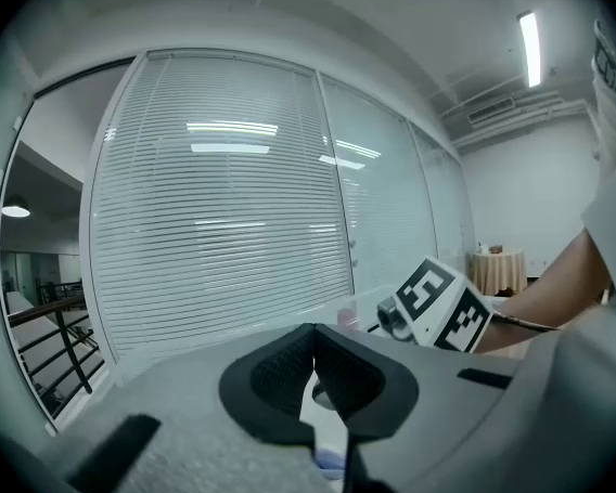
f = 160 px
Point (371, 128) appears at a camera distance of 94cm.
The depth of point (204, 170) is 51cm.
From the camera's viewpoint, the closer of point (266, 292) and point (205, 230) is point (205, 230).
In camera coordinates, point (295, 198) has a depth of 66cm.
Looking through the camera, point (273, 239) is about 62cm away.
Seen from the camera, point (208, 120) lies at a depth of 51cm.
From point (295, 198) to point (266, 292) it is 39cm.
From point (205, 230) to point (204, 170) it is 22cm.
